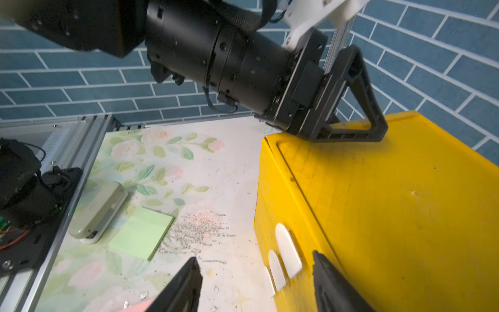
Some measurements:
1. Check the distance from my fingertips to the green note. (Unit: meters) No need to be exact.
It's 0.31 meters.
2. Does the yellow plastic drawer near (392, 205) sit on the left-hand side of the gripper in this picture? Yes or no?
No
3. How much more forward travel do the fingers need to be level with the yellow plastic drawer in meters? No need to be exact.
About 0.05 meters along the axis.
